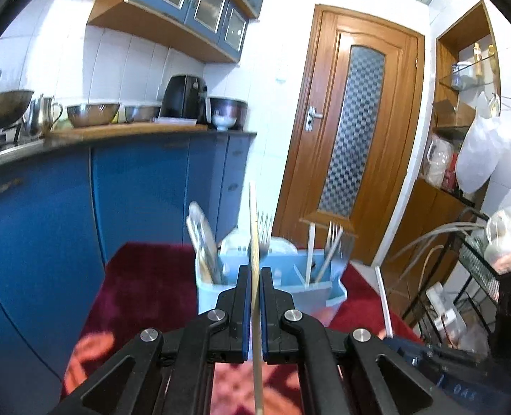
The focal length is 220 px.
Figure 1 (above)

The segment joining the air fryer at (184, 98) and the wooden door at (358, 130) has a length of 113.6cm.
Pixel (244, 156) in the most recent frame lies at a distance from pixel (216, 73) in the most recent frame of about 75.1cm.
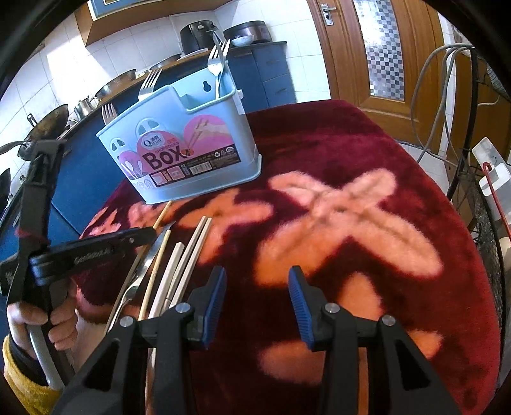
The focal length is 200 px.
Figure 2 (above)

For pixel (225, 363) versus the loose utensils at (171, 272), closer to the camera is pixel (225, 363).
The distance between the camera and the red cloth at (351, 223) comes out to 14.2cm.
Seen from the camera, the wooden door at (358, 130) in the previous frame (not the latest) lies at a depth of 133.6cm.
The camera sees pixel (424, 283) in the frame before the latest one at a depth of 45.6cm.
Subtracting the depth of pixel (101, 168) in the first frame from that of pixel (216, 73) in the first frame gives 101.4cm.
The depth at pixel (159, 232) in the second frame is 20.5cm.
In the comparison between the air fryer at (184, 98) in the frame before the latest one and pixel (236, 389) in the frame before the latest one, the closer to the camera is pixel (236, 389) in the frame before the latest one.
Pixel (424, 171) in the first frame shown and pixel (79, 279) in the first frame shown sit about 173.4cm from each other.
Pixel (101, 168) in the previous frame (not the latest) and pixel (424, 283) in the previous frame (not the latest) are 95.8cm apart.
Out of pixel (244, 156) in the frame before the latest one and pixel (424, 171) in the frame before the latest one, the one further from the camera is pixel (244, 156) in the frame before the latest one.
